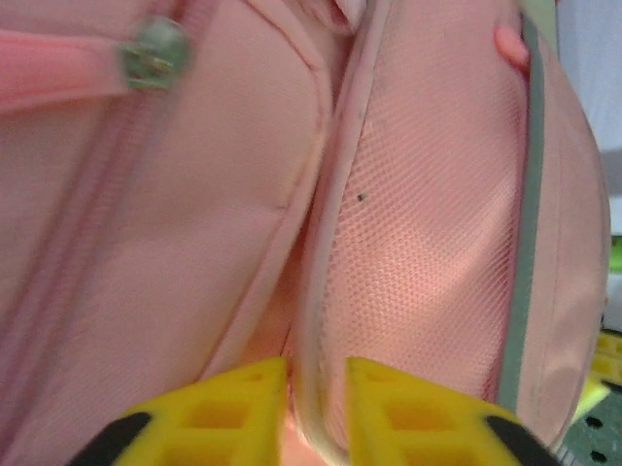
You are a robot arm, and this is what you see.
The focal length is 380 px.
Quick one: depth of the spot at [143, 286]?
7.7 cm
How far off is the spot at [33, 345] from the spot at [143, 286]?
2.1 cm
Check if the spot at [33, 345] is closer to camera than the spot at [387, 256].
yes
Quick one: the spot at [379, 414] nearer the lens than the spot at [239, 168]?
yes
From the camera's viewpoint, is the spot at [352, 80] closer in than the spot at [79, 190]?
no
